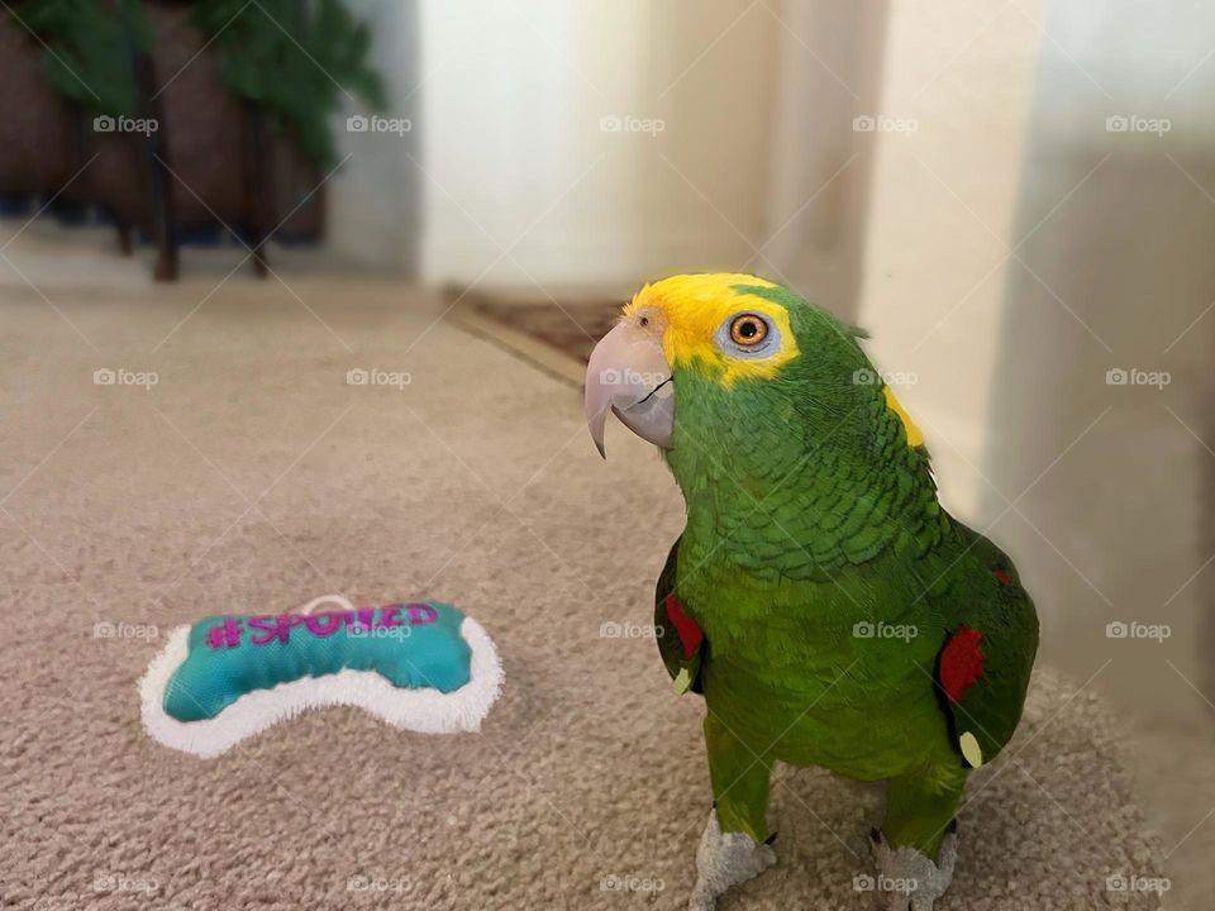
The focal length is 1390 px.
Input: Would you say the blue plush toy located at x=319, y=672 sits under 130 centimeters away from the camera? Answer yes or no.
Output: yes
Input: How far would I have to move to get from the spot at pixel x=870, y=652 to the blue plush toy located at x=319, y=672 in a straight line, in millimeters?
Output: 263 millimeters
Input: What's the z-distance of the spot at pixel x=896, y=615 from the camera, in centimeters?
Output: 45.0 centimeters
